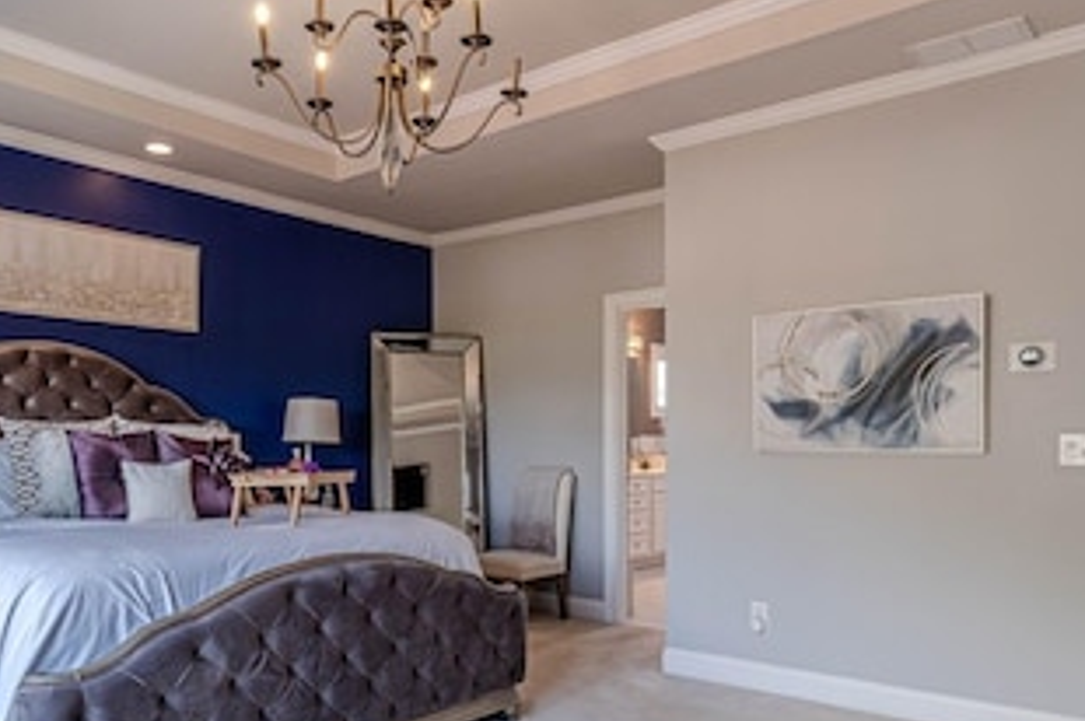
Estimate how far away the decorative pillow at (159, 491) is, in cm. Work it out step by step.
Opposite edges: (124, 490), (193, 490)
Real size ≈ 29.2 cm
Size in the image = 193 - 124 = 69 px
Focal length ≈ 950 px
Distance = focal length × real size / size in the image = 950 × 29.2 / 69 = 402.0 cm
